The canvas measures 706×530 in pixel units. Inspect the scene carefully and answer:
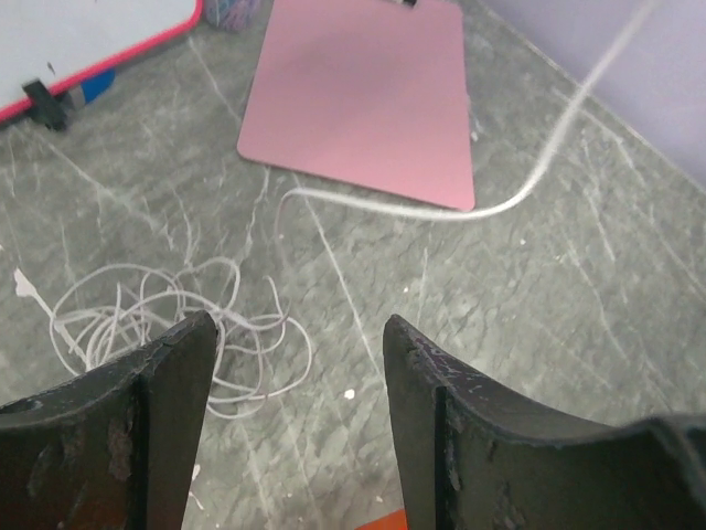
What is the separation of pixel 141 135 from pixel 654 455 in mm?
406

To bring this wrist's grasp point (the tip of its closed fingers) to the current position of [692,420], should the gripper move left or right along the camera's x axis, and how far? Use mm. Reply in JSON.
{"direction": "right", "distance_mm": 42}

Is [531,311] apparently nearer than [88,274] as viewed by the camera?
No

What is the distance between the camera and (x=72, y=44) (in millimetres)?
331

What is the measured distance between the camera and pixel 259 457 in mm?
294

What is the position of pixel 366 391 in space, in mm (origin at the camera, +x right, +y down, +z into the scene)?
(9, 89, 336)

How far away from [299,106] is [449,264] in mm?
197

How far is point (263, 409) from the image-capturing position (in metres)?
0.308

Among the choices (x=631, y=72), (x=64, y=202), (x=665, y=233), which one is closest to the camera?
(x=64, y=202)

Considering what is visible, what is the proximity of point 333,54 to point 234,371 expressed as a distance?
0.338 metres

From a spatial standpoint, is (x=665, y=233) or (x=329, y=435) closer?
(x=329, y=435)

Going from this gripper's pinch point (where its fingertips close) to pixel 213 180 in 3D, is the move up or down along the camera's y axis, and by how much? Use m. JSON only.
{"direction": "up", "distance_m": 0.086}

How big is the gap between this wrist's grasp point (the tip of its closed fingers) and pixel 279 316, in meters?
0.196

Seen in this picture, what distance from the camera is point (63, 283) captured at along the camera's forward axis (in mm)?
303

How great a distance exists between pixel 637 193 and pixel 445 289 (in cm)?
28.1

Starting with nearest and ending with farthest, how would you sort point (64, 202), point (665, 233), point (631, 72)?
point (64, 202) < point (665, 233) < point (631, 72)

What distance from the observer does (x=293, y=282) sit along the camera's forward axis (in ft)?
1.170

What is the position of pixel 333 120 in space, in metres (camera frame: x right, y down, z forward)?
(-0.019, -0.133, 0.441)

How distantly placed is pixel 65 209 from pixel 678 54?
0.651 meters

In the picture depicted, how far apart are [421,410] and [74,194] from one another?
332 millimetres

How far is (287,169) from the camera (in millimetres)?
402

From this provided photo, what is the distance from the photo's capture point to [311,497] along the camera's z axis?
293 mm

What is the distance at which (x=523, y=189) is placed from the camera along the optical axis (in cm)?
47.9

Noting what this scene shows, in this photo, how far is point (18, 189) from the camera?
32.2 cm

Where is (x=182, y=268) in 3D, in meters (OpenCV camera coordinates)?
(-0.123, 0.003, 0.334)

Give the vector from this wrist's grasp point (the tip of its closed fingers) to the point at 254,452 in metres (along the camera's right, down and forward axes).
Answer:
(-0.045, 0.099, 0.146)

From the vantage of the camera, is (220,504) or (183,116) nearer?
(220,504)
